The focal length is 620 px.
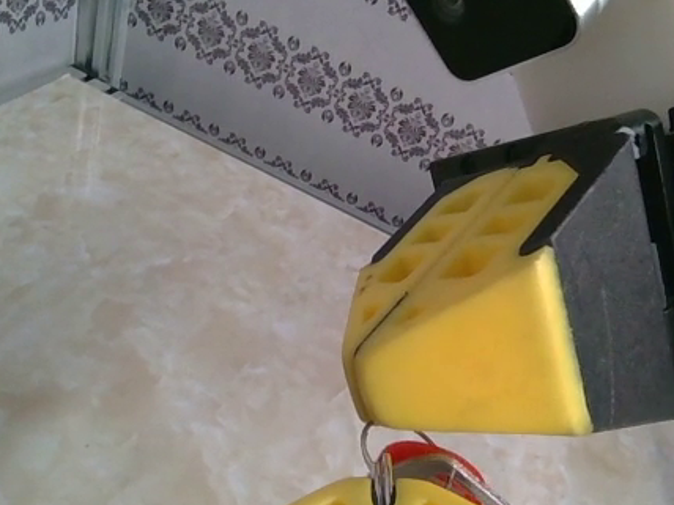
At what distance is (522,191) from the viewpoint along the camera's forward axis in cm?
12.7

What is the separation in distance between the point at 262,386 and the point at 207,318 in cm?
6.9

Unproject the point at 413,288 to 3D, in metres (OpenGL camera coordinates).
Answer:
(0.015, -0.007, -0.117)

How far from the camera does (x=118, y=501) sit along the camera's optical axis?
0.338 m

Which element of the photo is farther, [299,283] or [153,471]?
[299,283]

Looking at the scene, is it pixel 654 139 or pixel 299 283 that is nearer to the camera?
pixel 654 139

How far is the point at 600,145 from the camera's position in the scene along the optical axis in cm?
12.2

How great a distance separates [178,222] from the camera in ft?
1.755

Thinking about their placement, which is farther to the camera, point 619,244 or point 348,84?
point 348,84

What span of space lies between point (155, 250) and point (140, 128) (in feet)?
0.592

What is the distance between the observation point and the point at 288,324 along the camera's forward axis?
1.587 feet

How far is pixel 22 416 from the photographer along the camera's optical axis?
0.358 m

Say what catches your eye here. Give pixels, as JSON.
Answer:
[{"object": "keyring", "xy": [369, 449]}]

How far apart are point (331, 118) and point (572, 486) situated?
441mm

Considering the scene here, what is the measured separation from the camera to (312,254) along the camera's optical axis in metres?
0.562

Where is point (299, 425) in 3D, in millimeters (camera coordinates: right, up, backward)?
(-25, -117, -414)

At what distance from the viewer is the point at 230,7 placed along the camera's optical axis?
661 millimetres

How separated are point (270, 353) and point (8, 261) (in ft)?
0.627
